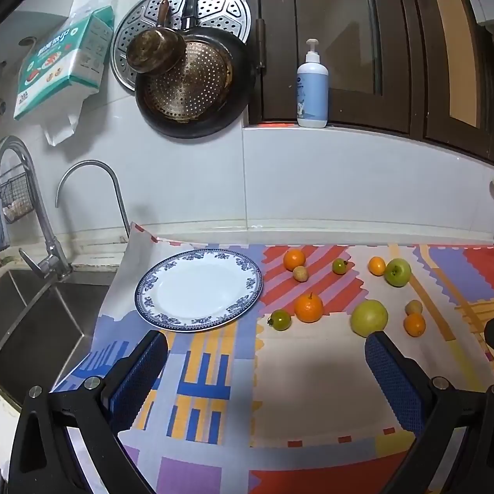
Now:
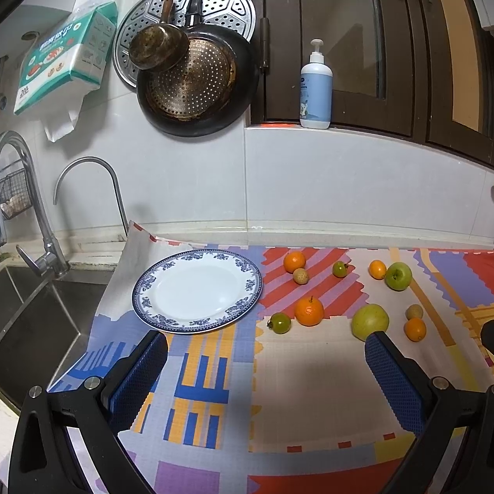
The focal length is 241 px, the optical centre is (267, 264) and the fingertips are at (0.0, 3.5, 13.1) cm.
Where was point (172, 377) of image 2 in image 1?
[174, 375]
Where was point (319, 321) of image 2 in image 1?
[318, 317]
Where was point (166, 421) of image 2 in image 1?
[169, 417]
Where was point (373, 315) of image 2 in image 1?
[373, 310]
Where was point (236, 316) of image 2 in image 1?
[236, 313]
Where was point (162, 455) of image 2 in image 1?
[165, 451]
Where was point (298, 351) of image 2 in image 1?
[298, 347]
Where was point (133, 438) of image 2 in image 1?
[136, 435]
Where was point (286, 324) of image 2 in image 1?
[286, 320]
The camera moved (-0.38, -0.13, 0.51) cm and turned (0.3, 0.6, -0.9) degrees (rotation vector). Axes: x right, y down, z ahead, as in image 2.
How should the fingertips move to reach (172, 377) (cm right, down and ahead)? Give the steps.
Match in image 1: (174, 375)
Lens distortion: too large to triangulate
Depth: about 24.4 cm
Right of the camera: about -11.1 cm
Down from the camera: about 13.3 cm
Offset = (right, down, depth) - fingertips = (-11.1, 13.3, 24.4) - (0.0, 3.5, 13.1) = (-11.1, 9.8, 11.3) cm
Would closing now pinch that exact spot? no
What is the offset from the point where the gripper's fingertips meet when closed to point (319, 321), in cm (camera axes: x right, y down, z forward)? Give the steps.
Match in image 1: (318, 317)
Lens distortion: small
Without the rotation = (318, 317) rotated by (-0.3, -0.6, 0.9) degrees = (315, 319)
Parallax in x = 315 - 319 = -4 px, too small to triangulate
Depth: about 31.7 cm
Right of the camera: about 7.1 cm
Down from the camera: about 7.8 cm
Offset = (right, down, depth) - fingertips = (7.1, 7.8, 31.7) - (0.0, 3.5, 13.1) = (7.1, 4.3, 18.6) cm
Would closing now pinch that exact spot? no
